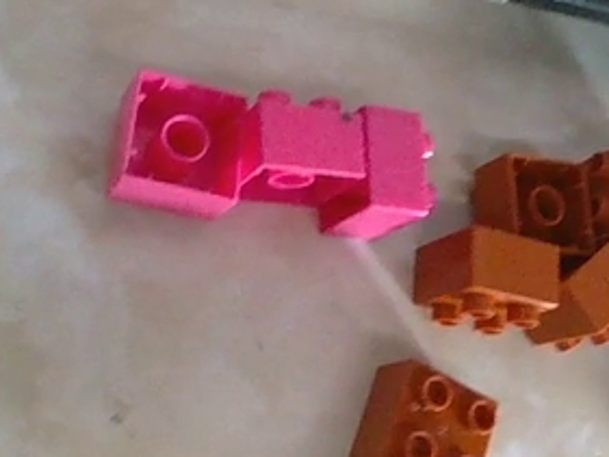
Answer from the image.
The distance between the lens and pixel [568, 319] is 10.4 inches.
Measured in 3D, the distance from pixel [87, 263] to pixel [347, 167] is 2.9 inches.
Pixel [393, 358] appears at a camera distance of 10.3 inches.
The estimated depth of pixel [347, 167] from the camera is 9.2 inches.
A straight line from pixel [224, 323] to pixel [393, 358] would be 2.2 inches long.
Looking through the camera, pixel [98, 432] is about 8.6 inches away.
Relative to the camera, pixel [224, 323] sits at a depth of 9.5 inches.
